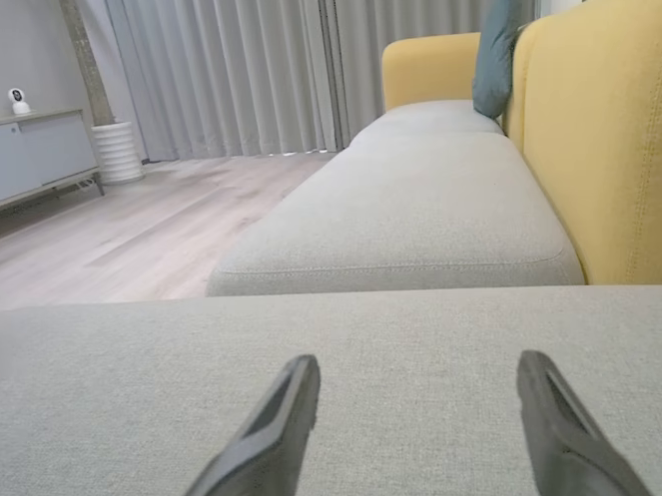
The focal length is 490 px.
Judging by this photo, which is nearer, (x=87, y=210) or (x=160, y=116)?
(x=87, y=210)

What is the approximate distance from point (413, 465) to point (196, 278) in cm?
154.4

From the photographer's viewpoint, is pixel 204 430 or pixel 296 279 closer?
pixel 204 430

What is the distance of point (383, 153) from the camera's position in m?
1.325

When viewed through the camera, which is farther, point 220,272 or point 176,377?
point 220,272

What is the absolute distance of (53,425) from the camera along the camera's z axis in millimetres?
362

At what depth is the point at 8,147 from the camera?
2.724m

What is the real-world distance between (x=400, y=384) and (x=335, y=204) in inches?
23.41

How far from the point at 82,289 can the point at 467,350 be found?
5.559ft

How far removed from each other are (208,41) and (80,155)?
1.393m

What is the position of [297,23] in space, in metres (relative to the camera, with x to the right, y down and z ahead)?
(-0.218, -1.570, 3.836)

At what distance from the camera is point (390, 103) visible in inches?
118.18

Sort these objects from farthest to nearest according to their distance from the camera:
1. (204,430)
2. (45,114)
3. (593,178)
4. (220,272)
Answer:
(45,114), (220,272), (593,178), (204,430)

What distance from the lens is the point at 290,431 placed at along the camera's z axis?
87 mm

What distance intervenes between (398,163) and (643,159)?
0.675m

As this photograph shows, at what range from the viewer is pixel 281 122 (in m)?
4.084

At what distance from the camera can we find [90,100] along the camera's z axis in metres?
3.602

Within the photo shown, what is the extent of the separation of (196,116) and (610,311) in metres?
4.186

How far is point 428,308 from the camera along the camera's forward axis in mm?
444

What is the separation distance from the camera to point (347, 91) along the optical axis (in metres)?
3.919

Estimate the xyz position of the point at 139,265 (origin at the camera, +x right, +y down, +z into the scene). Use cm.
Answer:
(-68.9, 7.5, 192.7)

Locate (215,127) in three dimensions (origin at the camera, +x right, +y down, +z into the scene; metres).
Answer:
(-0.884, -0.924, 4.238)

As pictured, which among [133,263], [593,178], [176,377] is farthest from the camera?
[133,263]
